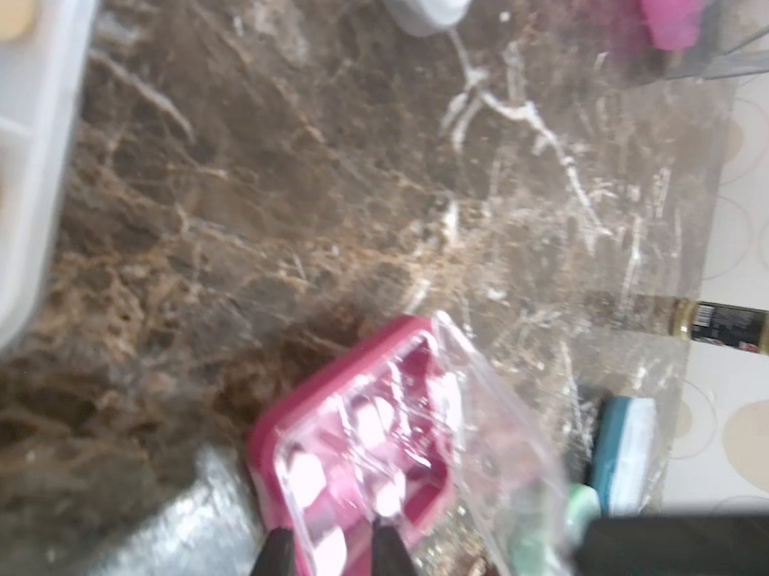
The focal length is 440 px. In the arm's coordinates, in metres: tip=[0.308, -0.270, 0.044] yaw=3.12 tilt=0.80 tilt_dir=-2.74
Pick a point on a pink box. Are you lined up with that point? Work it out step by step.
Pink box: at (351, 447)
Going straight down, the gripper lands at: (274, 508)
Offset right in the picture ≈ 0.026 m
Offset up in the picture ≈ 0.007 m
Picture right, in the arm's axes = (cos(yaw), sin(yaw)) = (cos(3.12), sin(3.12)) = (-1.000, 0.022)
Picture up, in the arm's axes = (-sin(yaw), cos(yaw)) = (-0.022, -1.000)
Move = offset right * picture right + offset up * picture up = 0.026 * (-1.000, 0.022) + 0.007 * (-0.022, -1.000) = (-0.026, -0.006) m
New position = tip + move = (0.308, -0.270) + (-0.026, -0.006) = (0.282, -0.276) m
Distance to move = sqrt((-0.026)^2 + (-0.006)^2) = 0.027 m
Lined up (within 0.02 m)? 0.027 >= 0.02, so no
